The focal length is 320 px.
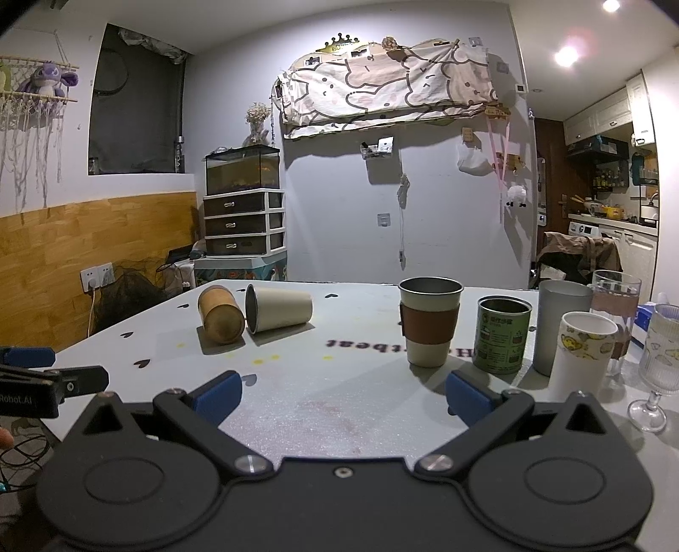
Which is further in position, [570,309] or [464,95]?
[464,95]

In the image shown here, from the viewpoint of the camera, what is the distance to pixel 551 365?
327mm

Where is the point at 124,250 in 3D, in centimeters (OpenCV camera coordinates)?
(-95.6, -19.2, 111.1)

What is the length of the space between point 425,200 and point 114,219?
1327 millimetres

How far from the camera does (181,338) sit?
50.1 cm

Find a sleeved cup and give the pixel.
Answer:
(429,327)

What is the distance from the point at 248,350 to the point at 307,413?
0.183 metres

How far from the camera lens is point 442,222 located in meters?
1.259

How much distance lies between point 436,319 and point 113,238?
1.311 meters

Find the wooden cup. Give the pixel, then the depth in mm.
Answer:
[220, 319], 460 mm

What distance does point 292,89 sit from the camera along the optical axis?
1.212 m

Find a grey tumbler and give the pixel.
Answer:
[550, 322]

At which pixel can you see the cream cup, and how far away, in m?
(278, 313), 0.502 m

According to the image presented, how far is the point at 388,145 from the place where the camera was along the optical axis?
119.3 cm

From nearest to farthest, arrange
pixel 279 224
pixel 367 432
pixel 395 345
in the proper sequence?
1. pixel 367 432
2. pixel 395 345
3. pixel 279 224

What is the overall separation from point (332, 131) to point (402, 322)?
1123mm

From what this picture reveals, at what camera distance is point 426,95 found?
1.079 m

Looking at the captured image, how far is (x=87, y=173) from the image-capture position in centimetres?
87.1

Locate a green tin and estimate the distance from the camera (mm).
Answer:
[503,340], 344 mm

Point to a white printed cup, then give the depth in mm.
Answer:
[583,355], 223 mm

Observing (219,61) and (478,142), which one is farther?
(219,61)

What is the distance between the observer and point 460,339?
46.4 centimetres

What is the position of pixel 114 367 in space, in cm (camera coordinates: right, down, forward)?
(-35.8, 11.3, 38.3)
